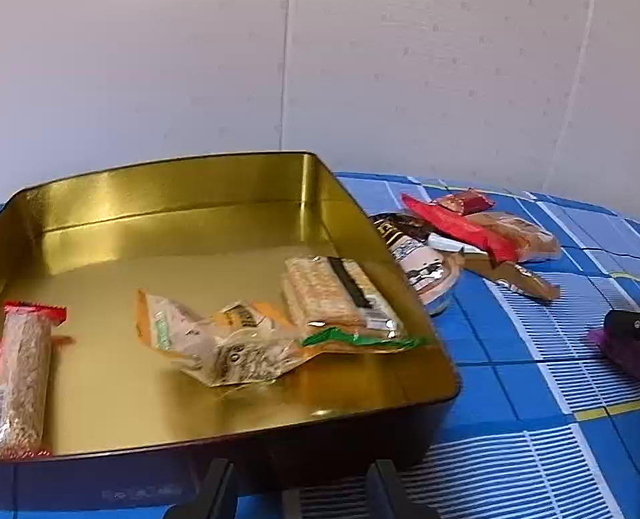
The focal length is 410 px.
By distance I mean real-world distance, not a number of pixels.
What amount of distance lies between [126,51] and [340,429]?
0.437m

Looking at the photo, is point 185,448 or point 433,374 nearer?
point 185,448

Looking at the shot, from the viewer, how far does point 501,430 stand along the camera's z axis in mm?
196

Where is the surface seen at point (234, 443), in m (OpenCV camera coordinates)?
(-0.029, 0.062, 0.129)

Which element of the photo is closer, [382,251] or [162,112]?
[382,251]

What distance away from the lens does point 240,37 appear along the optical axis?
1.313 ft

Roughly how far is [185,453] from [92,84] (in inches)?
16.93

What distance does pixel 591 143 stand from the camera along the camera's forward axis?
0.533 meters

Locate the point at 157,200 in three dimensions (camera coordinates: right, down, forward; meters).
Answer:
(-0.144, -0.058, 0.353)

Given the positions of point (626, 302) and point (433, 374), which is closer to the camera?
point (433, 374)

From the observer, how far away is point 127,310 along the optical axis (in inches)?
9.86

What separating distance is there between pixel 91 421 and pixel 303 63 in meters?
0.407

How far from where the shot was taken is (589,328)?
0.927 ft

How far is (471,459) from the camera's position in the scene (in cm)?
18.0

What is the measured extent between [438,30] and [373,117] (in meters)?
0.140

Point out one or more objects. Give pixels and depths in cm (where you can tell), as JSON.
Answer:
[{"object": "cracker pack", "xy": [331, 295], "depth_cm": 21.7}, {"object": "gold tin", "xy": [176, 208], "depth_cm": 36.2}, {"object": "clear wrapper", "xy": [230, 352]}, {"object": "granola bar", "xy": [19, 382], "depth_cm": 15.9}]

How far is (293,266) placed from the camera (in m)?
0.256

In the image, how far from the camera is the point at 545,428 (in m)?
0.199
